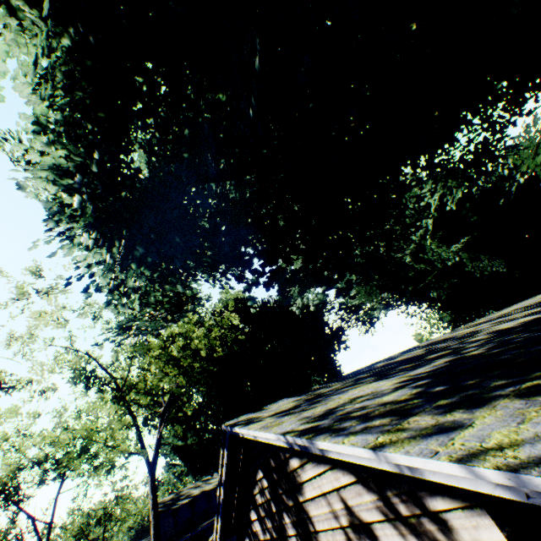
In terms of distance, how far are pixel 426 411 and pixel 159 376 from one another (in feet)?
89.4

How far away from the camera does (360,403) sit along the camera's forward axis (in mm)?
4305

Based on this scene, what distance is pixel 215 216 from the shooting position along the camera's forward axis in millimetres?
10305

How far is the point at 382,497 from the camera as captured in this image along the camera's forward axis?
3.25 m

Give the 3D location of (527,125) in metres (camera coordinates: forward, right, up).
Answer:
(20.39, 19.34, 10.93)

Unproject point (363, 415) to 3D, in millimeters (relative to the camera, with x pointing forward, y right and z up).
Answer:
(3613, 1236, -1936)

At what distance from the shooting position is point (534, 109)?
6.64 metres

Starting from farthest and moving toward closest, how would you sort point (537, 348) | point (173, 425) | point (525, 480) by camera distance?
1. point (173, 425)
2. point (537, 348)
3. point (525, 480)

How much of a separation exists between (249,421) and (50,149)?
6211mm

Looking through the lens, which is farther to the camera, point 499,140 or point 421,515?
point 499,140

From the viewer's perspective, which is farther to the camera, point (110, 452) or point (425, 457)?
point (110, 452)

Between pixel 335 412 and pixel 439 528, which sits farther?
pixel 335 412

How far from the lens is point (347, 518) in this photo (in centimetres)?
387

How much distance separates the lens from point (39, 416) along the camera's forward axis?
59.1 ft

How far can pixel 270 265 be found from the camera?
8234mm

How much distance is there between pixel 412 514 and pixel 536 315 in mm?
7931

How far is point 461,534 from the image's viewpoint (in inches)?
97.1

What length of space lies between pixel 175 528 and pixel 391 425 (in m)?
50.2

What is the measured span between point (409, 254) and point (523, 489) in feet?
99.2

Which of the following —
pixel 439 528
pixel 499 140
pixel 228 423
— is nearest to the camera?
pixel 439 528

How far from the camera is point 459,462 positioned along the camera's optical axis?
181 centimetres

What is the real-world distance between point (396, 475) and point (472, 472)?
162cm

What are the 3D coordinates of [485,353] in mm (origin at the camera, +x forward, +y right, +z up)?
(4926, 3918, -1516)
